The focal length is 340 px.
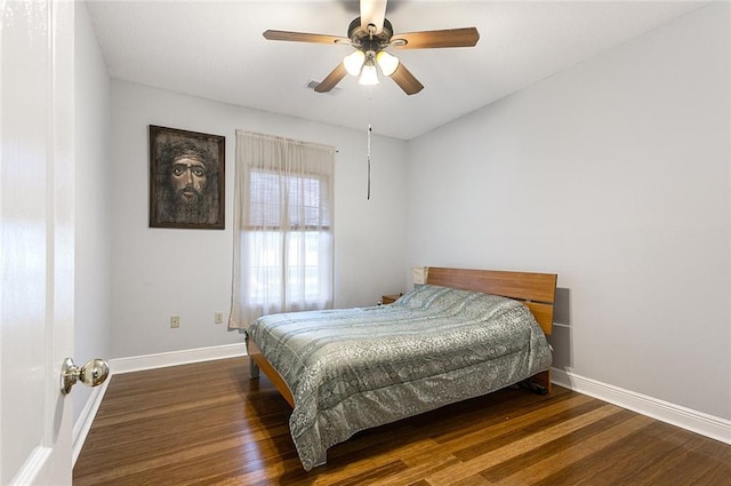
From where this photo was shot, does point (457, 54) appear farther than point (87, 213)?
Yes

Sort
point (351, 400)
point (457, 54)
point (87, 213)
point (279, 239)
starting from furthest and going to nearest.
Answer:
point (279, 239) → point (457, 54) → point (87, 213) → point (351, 400)

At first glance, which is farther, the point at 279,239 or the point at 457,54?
the point at 279,239

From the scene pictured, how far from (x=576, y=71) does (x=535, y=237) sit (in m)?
1.44

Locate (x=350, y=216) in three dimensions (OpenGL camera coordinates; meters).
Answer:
(-0.20, 0.34, -4.42)

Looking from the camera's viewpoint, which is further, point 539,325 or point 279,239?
point 279,239

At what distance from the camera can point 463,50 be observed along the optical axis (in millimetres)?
2645

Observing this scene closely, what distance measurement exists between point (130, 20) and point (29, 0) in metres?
2.37

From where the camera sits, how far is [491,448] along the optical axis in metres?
2.00

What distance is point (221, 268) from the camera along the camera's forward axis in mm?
3621

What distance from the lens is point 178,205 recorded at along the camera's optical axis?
134 inches

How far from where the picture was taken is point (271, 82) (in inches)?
125

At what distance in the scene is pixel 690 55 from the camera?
2.24 m

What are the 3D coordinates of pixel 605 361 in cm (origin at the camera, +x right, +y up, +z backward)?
(188, -93, -264)

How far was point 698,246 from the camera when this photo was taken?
7.15 feet

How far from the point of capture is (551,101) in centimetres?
304

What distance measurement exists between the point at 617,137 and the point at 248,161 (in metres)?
3.42

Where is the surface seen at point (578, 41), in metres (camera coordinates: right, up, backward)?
(1.60, 1.51, -2.54)

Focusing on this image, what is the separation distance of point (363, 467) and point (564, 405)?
66.2 inches

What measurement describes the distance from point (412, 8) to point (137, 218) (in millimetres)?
2995

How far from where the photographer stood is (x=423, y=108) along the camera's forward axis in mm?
3744

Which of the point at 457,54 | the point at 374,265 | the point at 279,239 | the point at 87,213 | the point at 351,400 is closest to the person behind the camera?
the point at 351,400

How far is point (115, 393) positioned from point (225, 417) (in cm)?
106
